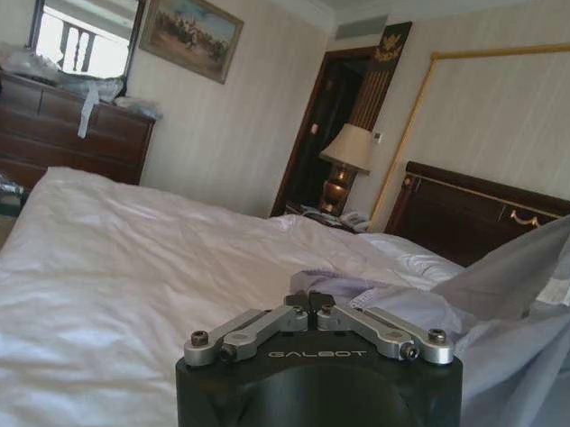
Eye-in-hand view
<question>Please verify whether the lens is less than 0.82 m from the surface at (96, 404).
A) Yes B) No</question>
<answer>A</answer>
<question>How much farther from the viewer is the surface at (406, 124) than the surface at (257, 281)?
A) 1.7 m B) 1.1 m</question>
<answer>A</answer>
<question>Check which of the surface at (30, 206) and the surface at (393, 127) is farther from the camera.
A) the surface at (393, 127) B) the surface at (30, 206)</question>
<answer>A</answer>
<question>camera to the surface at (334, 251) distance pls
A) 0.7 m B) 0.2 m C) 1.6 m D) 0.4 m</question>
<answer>C</answer>
